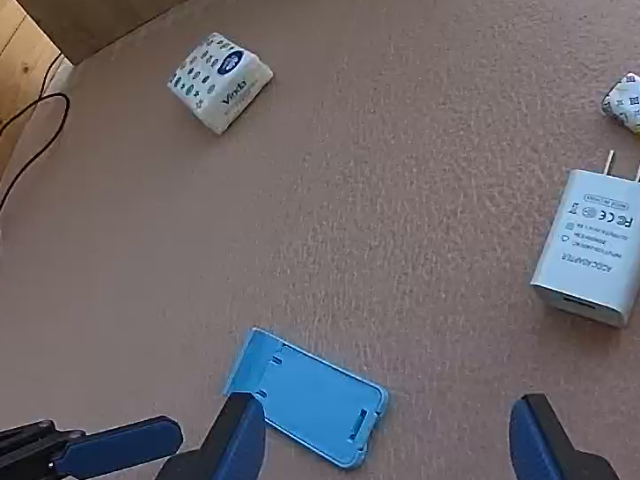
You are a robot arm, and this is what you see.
(1) Do you think the flat blue phone stand at (309, 395) is too wide for the gripper fingers if they open to 20 mm? (Y/N)
Solution: Y
(2) Take the tissue pack at (218, 81) as the reference point: in the frame, is the flat blue phone stand at (309, 395) up or down from it?
Solution: Down
(3) Suppose the tissue pack at (218, 81) doesn't move. Would the white charger plug at (596, 247) have to travel farther from the camera or closer to the camera to reach it?
Solution: Farther
(4) If the flat blue phone stand at (309, 395) were picked up and set down at the white charger plug at (596, 247), which way would it have moved across the image: left or right?
Solution: Right
(5) The tissue pack at (218, 81) is the destination. Which way should the white charger plug at (596, 247) be pushed: left or right?
Solution: Left
